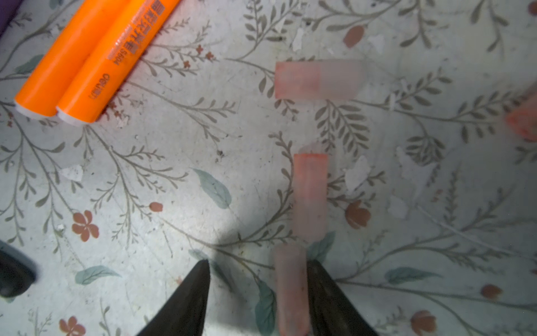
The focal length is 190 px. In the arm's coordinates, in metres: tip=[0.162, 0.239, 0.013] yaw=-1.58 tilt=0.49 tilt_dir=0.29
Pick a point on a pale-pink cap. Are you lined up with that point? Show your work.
Pale-pink cap: pixel (290, 287)
Going straight down, the gripper lands at: (258, 266)
Error right in the image ≈ 0.017 m
Error up in the image ≈ -0.009 m
Image right, in the arm's axes = (cos(yaw), sin(yaw)) = (cos(-1.58), sin(-1.58)) = (-0.009, -1.000)
Image up, in the arm's axes = (-sin(yaw), cos(yaw)) = (1.000, -0.009)
Move = error right * image right + error up * image up = 0.017 * (-0.009, -1.000) + (-0.009) * (1.000, -0.009) = (-0.009, -0.017) m
Target = tip + move = (0.162, 0.239) + (-0.009, -0.017) = (0.153, 0.222) m
Distance to move = sqrt((-0.009)^2 + (-0.017)^2) = 0.019 m
Lined up (within 0.02 m)? 0.019 < 0.02, so yes
